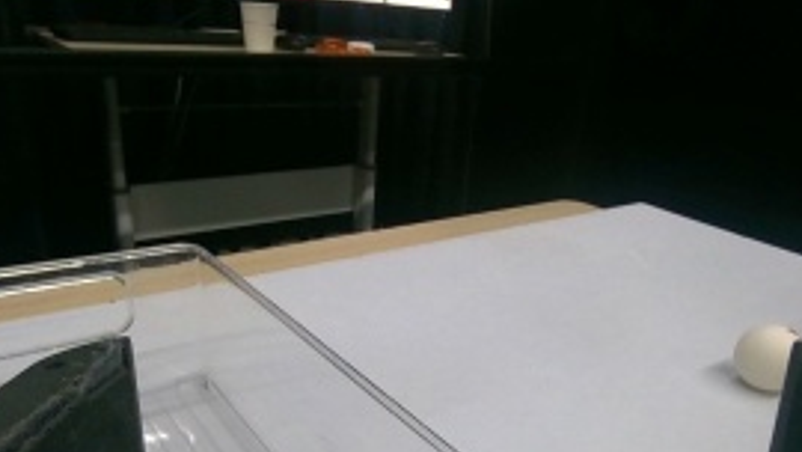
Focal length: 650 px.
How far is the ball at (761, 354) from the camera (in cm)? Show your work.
Physical size ≈ 3.9 cm
Opposite edges: (752, 389), (770, 326)
Size in the image = √((770 − 752)² + (389 − 326)²) = 66 px
Distance from the camera = focal length × physical size / size in the image = 650 × 3.9 / 66 = 38.4 cm
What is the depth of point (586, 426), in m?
0.350
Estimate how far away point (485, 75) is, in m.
1.594
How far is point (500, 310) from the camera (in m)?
0.471
